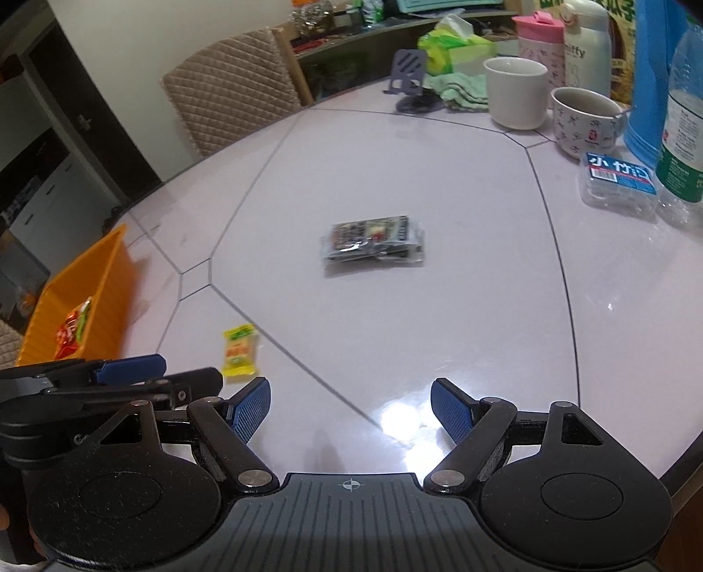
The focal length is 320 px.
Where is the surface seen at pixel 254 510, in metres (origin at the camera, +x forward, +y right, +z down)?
(0.048, -0.017, 0.036)

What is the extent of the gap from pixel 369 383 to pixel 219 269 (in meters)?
0.225

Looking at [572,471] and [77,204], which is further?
[77,204]

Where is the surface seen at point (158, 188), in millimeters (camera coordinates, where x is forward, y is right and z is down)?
(588, -412, -249)

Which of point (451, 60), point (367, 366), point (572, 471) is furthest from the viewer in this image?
point (451, 60)

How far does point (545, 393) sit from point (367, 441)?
0.123 m

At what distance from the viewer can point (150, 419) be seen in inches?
2.85

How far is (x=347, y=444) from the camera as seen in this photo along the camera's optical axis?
208 mm

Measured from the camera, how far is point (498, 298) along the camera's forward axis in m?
0.234

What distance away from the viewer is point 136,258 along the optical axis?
44.3 centimetres

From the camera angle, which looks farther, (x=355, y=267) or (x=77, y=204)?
(x=77, y=204)

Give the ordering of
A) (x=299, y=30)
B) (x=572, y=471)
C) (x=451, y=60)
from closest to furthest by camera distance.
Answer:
1. (x=572, y=471)
2. (x=451, y=60)
3. (x=299, y=30)

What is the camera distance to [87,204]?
212.5 cm

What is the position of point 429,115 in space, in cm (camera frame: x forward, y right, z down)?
(42.0, 11.7, -27.8)

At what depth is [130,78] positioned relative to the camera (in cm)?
88.7

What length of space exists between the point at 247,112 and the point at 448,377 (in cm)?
117.4

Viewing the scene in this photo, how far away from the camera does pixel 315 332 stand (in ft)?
0.871

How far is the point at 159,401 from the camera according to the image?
135mm

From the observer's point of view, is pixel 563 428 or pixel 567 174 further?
pixel 567 174

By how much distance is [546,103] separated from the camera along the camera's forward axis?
0.302 m

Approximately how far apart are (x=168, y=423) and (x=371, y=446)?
0.152 metres

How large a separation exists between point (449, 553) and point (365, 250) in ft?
0.807

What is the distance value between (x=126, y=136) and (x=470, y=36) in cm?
305.5
